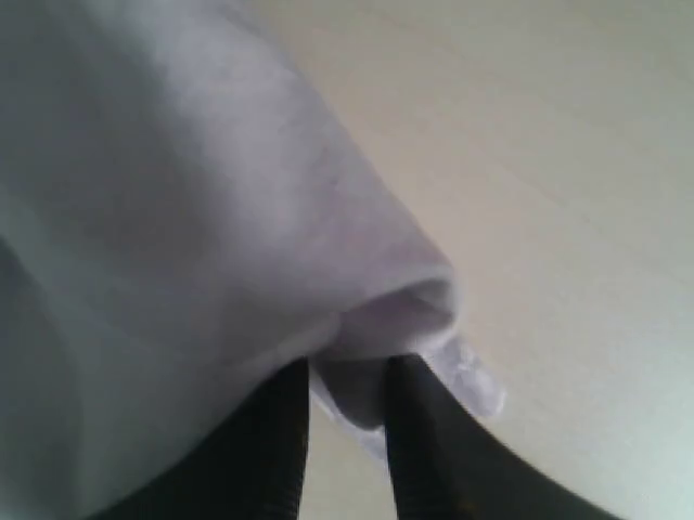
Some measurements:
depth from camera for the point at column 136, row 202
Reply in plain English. 4.6 inches from the camera.
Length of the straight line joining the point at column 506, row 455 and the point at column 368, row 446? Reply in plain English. About 2.6 inches apart.
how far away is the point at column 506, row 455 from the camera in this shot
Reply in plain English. I'd say 3.0 inches.
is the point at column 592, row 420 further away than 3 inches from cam Yes.
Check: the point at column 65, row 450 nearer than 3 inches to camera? No.
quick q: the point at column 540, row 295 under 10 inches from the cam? Yes.
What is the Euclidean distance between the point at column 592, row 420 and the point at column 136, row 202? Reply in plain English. 4.8 inches or so.
